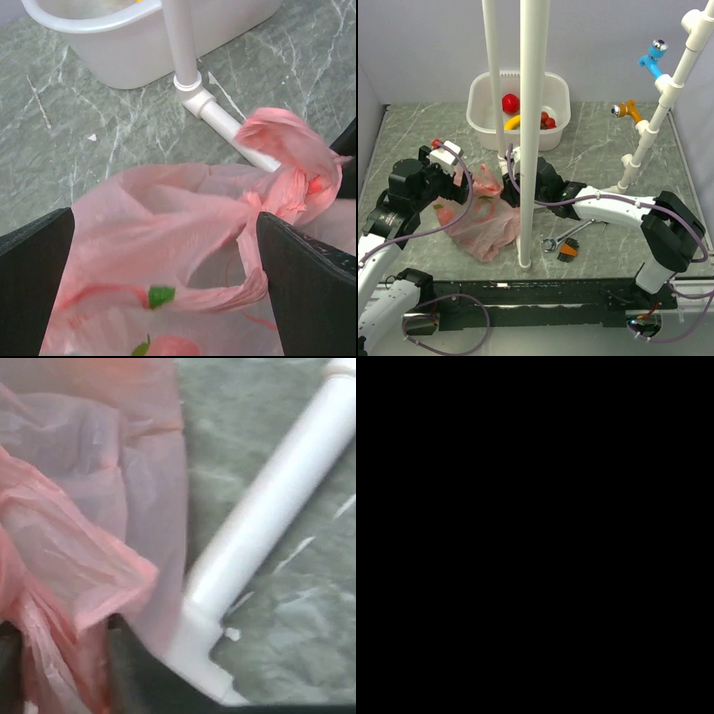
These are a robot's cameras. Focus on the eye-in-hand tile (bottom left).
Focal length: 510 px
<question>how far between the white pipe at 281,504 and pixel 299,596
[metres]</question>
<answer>0.049</answer>
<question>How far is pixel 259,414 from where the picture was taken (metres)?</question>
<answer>0.281</answer>
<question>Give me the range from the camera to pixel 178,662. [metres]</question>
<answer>0.228</answer>
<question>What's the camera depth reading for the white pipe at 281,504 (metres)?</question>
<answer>0.244</answer>
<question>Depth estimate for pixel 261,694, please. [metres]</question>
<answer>0.251</answer>
